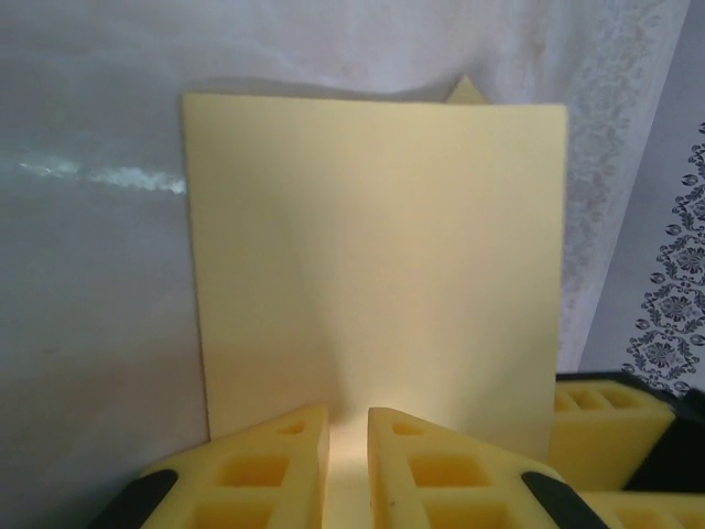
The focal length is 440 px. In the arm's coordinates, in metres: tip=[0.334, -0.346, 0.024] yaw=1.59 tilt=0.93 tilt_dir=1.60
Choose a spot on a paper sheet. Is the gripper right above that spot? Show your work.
Paper sheet: pixel (378, 247)
Where the gripper would land: (349, 426)
Offset right in the picture ≈ 0.013 m
Offset up in the picture ≈ 0.038 m
Picture right, in the arm's axes = (cos(yaw), sin(yaw)) = (cos(1.59), sin(1.59)) = (-0.019, 1.000)
Picture up, in the arm's axes = (-sin(yaw), cos(yaw)) = (-1.000, -0.019)
Move = offset right × picture right + offset up × picture up = 0.013 × (-0.019, 1.000) + 0.038 × (-1.000, -0.019) = (-0.038, 0.012) m
Target = tip + move = (0.334, -0.346) + (-0.038, 0.012) = (0.296, -0.334) m
Length of the move = √((-0.038)² + 0.012²) = 0.040 m
Lined up (within 0.02 m)? 0.040 ≥ 0.02, so no
